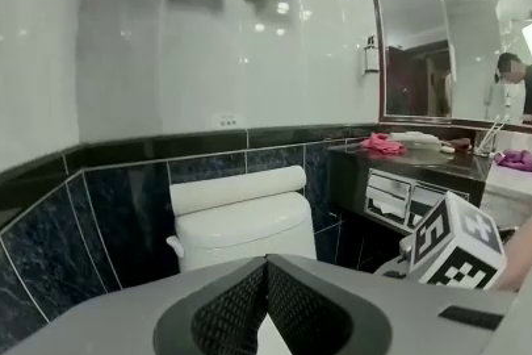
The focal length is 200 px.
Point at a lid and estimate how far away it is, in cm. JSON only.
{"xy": [239, 222], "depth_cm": 45.1}
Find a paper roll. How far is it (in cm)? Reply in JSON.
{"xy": [191, 197], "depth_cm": 48.8}
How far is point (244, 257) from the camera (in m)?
0.43
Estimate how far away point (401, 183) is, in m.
0.52
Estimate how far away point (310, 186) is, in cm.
75.8
